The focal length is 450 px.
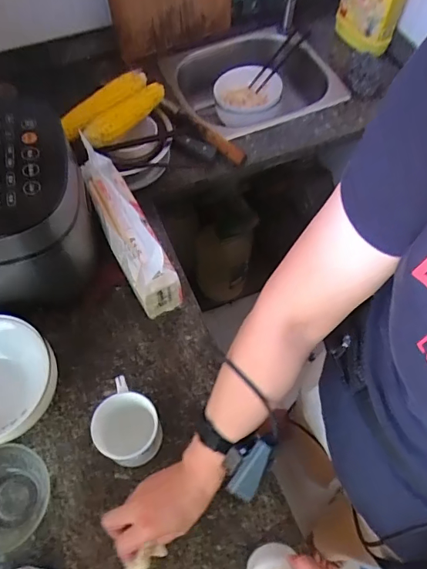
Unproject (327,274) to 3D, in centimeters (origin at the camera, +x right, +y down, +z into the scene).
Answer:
(9.4, -0.9, 36.7)

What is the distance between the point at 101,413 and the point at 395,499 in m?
0.345

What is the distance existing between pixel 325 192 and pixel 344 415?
3.244 feet

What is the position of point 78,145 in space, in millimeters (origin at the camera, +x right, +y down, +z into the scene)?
(-205, -210, 674)

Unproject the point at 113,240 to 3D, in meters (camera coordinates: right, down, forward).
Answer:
(-0.156, -0.069, 0.695)

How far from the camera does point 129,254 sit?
0.643 meters

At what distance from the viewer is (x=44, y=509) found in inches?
22.71

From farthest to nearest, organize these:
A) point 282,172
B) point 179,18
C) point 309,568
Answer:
point 282,172
point 179,18
point 309,568

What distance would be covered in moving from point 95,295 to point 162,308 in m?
0.113

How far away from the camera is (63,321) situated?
0.696 meters

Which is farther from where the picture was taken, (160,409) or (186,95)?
(186,95)

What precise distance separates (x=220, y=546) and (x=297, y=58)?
1.021 meters

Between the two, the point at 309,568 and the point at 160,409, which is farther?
the point at 160,409

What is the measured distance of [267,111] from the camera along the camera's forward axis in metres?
1.021

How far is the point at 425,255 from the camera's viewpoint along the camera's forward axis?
0.270 metres

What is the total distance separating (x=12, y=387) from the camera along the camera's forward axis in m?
0.602

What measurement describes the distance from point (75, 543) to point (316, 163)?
3.573 feet

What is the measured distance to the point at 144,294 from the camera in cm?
63.5

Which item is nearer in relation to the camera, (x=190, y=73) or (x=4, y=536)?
(x=4, y=536)

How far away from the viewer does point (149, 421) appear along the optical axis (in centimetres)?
57.1

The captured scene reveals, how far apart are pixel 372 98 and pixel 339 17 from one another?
0.264 metres

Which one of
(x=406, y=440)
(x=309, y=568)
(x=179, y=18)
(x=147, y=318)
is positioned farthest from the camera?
(x=179, y=18)

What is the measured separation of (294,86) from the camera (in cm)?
105.6
